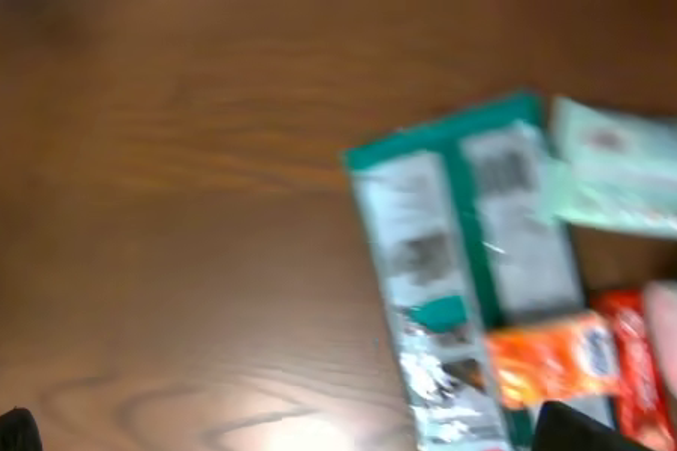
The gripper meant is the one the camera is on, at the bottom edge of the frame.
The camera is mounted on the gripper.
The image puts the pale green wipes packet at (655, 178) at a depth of 31 centimetres.
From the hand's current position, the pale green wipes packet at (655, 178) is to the right.
